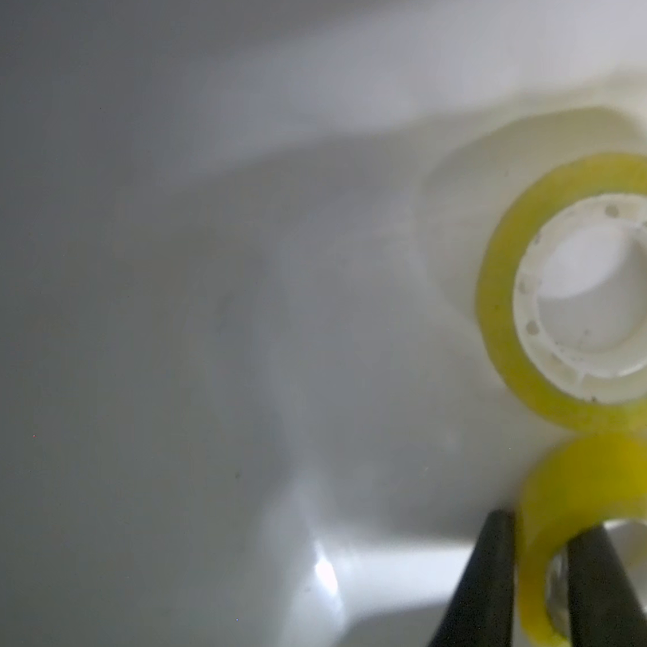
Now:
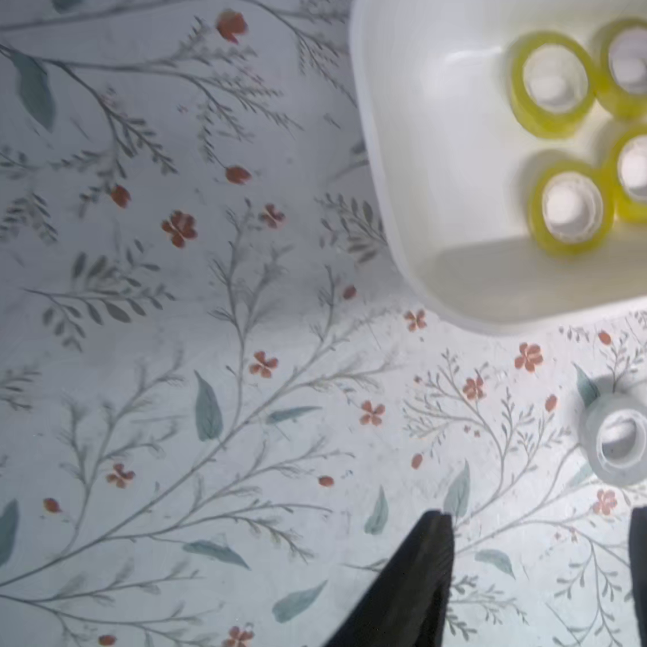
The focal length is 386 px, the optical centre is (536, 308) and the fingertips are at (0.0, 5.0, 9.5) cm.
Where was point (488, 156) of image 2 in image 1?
[428, 476]
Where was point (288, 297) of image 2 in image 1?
out of view
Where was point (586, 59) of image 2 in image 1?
out of view
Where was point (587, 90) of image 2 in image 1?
out of view
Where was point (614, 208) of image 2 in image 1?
out of view
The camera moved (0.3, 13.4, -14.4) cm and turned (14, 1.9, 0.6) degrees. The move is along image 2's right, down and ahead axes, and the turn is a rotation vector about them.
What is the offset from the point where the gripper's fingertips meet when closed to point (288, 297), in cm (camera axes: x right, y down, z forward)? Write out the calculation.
Match in image 1: out of view, so can't triangulate
Depth by eye ≈ 21.3 cm
Right of the camera = (x − centre x) × depth ÷ focal length = (288 − 536) × 21.3 ÷ 386 = -13.7 cm
Down from the camera = (y − centre y) × depth ÷ focal length = (297 − 308) × 21.3 ÷ 386 = -0.6 cm
From the fingertips = (right, down, depth) − fingertips = (-13.7, -0.6, 21.3) − (0.0, 5.0, 9.5) = (-13.7, -5.6, 11.8) cm
Between the fingers? no
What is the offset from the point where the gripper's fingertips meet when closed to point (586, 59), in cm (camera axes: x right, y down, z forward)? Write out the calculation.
Match in image 1: out of view, so can't triangulate
Depth by eye ≈ 21.7 cm
Right of the camera ≈ 2.8 cm
Down from the camera ≈ -13.1 cm
From the fingertips = (right, down, depth) − fingertips = (2.8, -13.1, 21.7) − (0.0, 5.0, 9.5) = (2.8, -18.1, 12.2) cm
Between the fingers? no
